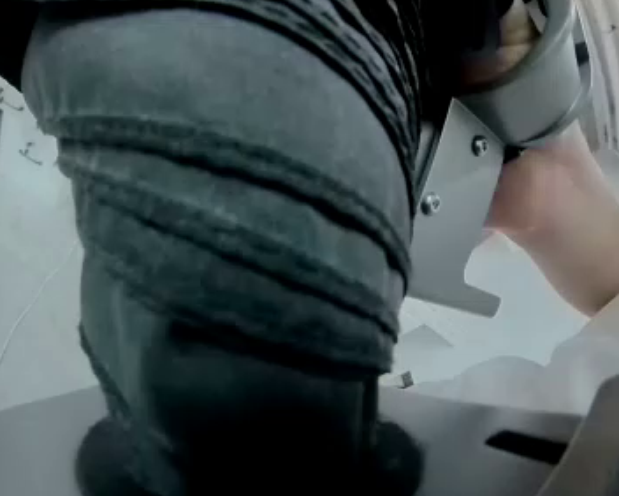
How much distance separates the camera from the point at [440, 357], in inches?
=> Depth: 56.5 inches.
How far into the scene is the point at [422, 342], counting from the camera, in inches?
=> That's 54.1 inches.
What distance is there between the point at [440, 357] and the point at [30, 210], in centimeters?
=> I'd say 210.2 centimeters.
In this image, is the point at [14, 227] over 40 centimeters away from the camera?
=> yes
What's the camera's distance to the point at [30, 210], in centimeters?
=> 67.2 centimeters from the camera.
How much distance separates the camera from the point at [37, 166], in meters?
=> Close to 0.639 meters.
